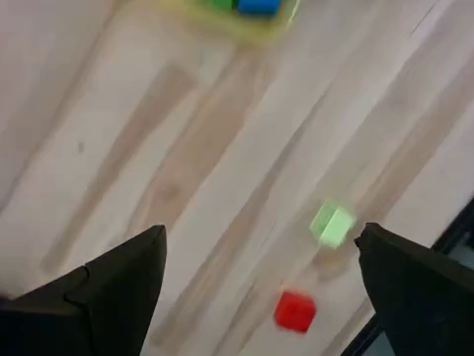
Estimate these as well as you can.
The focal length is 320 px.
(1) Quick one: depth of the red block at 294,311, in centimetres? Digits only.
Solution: 31.2
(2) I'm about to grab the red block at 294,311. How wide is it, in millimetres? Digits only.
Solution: 38
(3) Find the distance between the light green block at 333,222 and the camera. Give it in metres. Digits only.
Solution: 0.283
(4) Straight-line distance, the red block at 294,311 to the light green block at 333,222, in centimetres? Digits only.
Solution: 9.8
